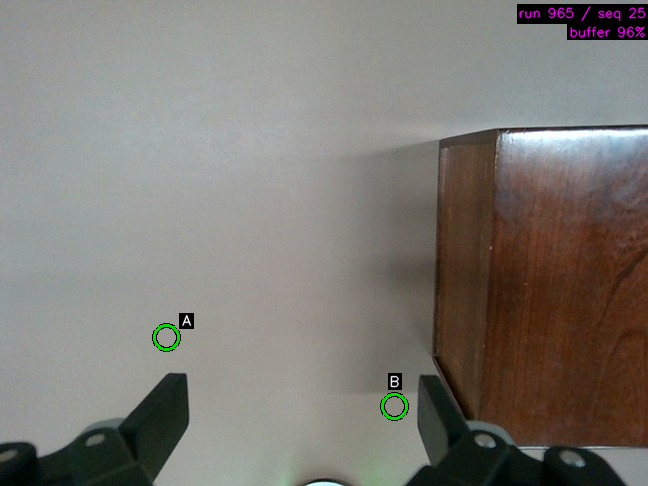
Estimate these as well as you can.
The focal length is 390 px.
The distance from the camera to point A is 25.4 in.
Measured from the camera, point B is 26.1 in away.
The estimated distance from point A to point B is 15.7 in.
